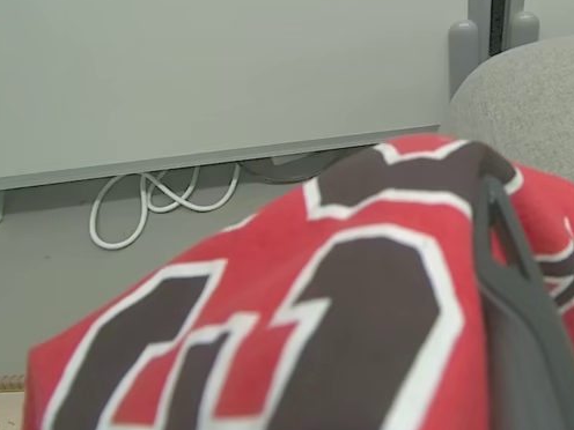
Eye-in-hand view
Operator: Would you say the spot at <168, 228> is behind the spot at <83, 27>, depth-wise, from the camera's view? Answer yes or no.
Robot: yes
Operator: Work out how far the spot at <54, 323> is from the camera's viewpoint. Give it in centimeters.
Robot: 77.9 centimetres
Operator: Which is at a greater distance from the camera, the spot at <478, 94> or the spot at <36, 201>?
Robot: the spot at <36, 201>
Operator: what is distance of the spot at <299, 148> to the camera
Give it in centimeters.
Robot: 82.1 centimetres
Operator: please estimate depth for the spot at <124, 5>
Give it in centimeters.
Robot: 68.5 centimetres
